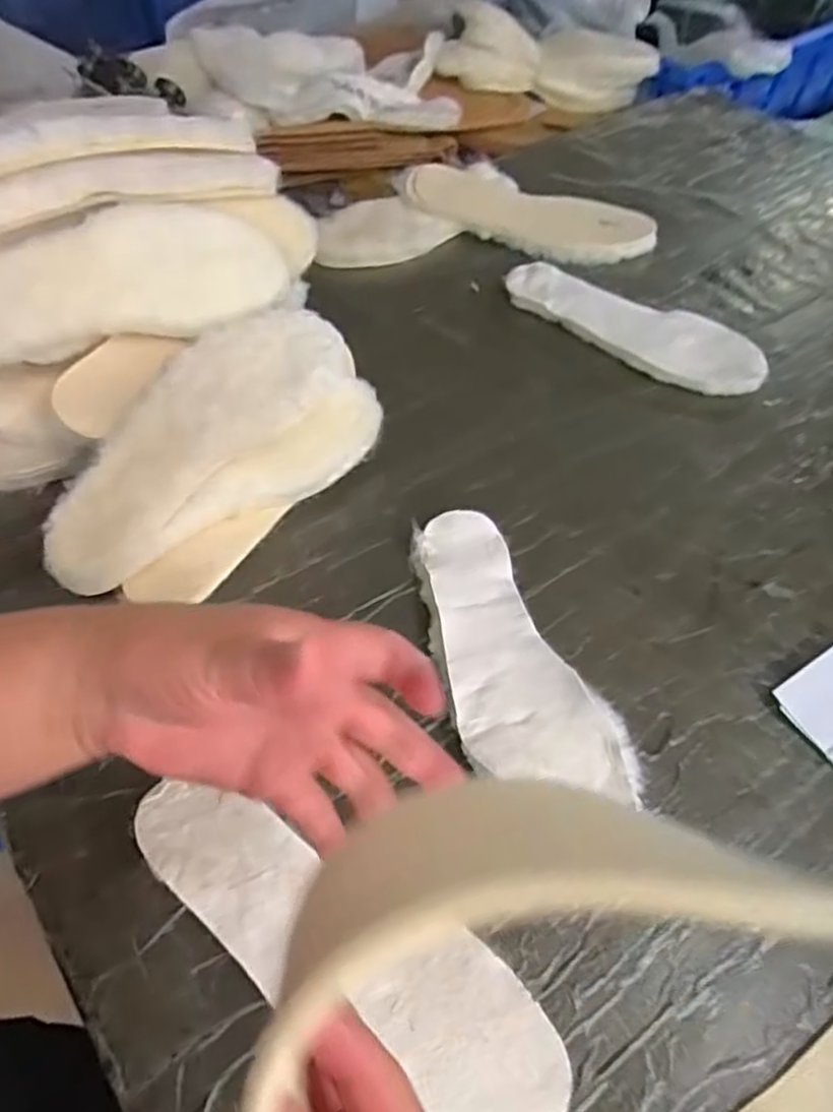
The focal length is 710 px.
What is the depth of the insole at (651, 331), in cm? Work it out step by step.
Opposite edges: (505, 287), (768, 376)
Physical span ~ 28.3 cm
Span in pixels = sqrt((768 - 505)**2 + (376 - 287)**2) = 278 px
Distance = focal length * physical span / span in pixels = 710 * 28.3 / 278 = 72.3 cm
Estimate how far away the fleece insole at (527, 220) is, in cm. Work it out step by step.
Opposite edges: (400, 181), (653, 248)
Physical span ~ 30.4 cm
Span in pixels = sqrt((653 - 400)**2 + (248 - 181)**2) = 262 px
Distance = focal length * physical span / span in pixels = 710 * 30.4 / 262 = 82.4 cm
